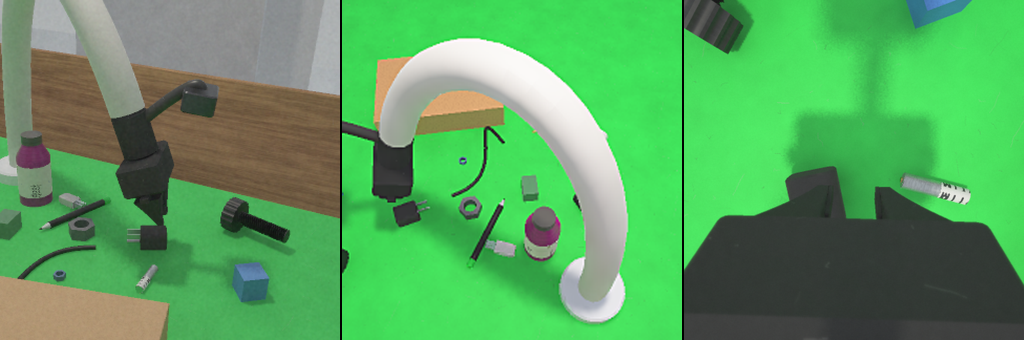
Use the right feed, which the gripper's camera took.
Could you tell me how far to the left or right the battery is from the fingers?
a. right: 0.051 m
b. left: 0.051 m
a. right: 0.051 m
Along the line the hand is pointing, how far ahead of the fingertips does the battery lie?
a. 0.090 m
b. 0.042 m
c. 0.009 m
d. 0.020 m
b. 0.042 m
